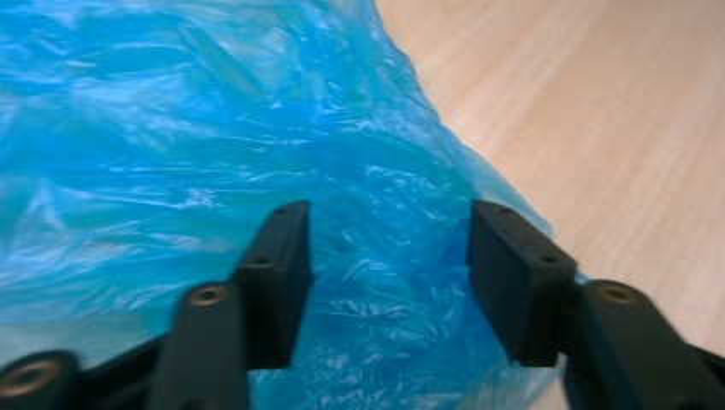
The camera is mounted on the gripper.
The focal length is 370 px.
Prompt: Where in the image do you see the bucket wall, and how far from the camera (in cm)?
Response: Not in frame

